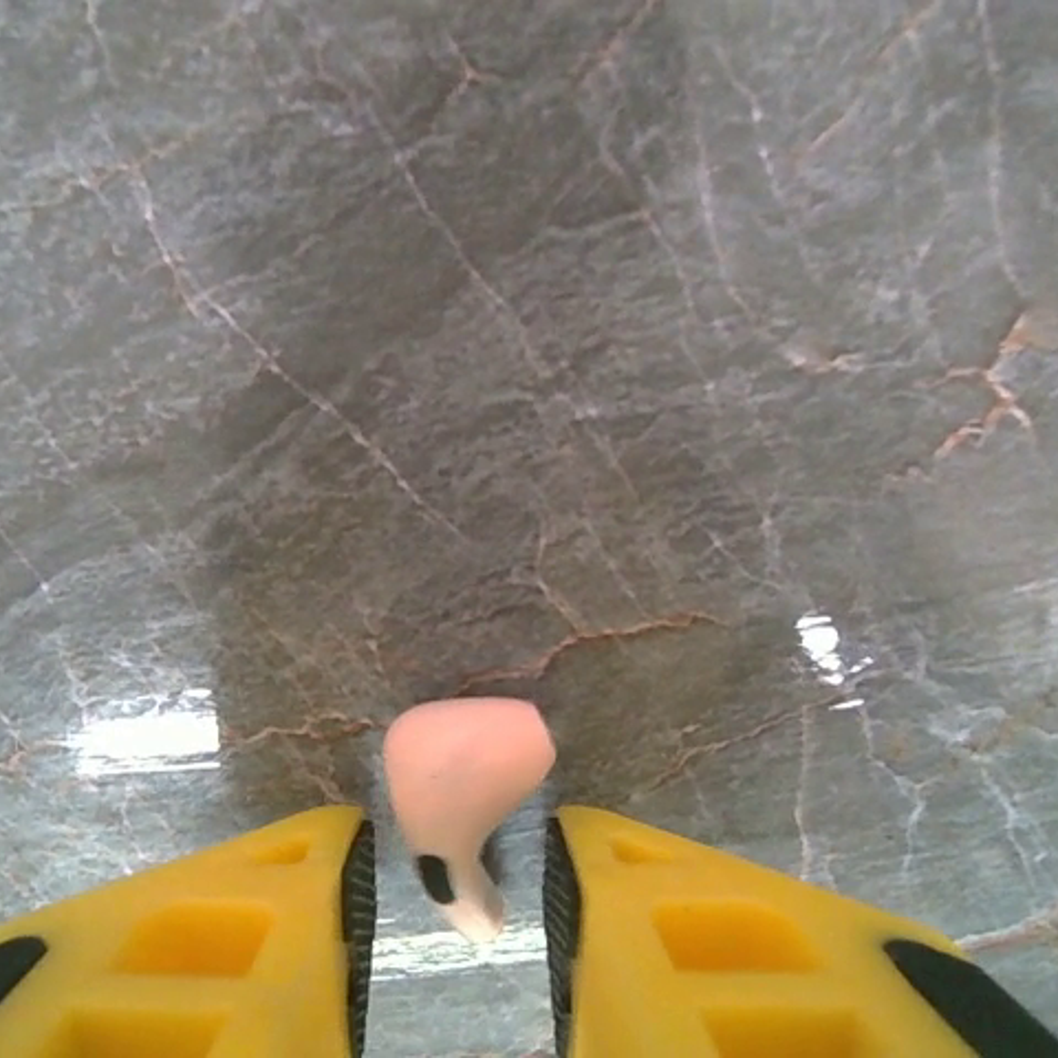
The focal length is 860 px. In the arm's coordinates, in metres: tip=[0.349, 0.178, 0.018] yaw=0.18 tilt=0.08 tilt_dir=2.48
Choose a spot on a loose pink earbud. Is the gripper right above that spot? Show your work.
Loose pink earbud: at (463, 774)
Where the gripper would land: (461, 845)
Error right in the image ≈ 0.000 m
Error up in the image ≈ 0.012 m
Image right, in the arm's axes = (cos(yaw), sin(yaw)) = (cos(0.18), sin(0.18)) = (0.984, 0.179)
Image up, in the arm's axes = (-sin(yaw), cos(yaw)) = (-0.179, 0.984)
Move = error right * image right + error up * image up = 0.000 * (0.984, 0.179) + 0.012 * (-0.179, 0.984) = (-0.002, 0.012) m
Target = tip + move = (0.349, 0.178) + (-0.002, 0.012) = (0.347, 0.190) m
Length of the move = sqrt((-0.002)^2 + 0.012^2) = 0.012 m
Lined up (within 0.02 m)? 0.012 < 0.02, so yes
